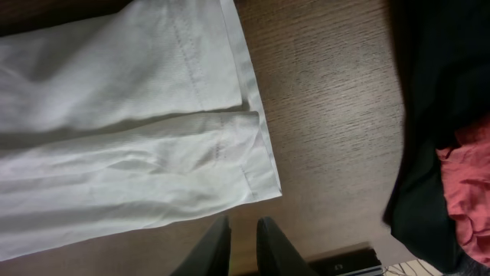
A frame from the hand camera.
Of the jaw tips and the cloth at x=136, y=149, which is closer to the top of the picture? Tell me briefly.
The cloth at x=136, y=149 is nearer the top of the picture than the jaw tips.
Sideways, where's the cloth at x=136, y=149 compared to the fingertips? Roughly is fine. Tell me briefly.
3 inches to the left or so.
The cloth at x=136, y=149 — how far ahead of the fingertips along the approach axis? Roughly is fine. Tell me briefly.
I'd say 4 inches.
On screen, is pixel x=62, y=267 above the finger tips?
No.
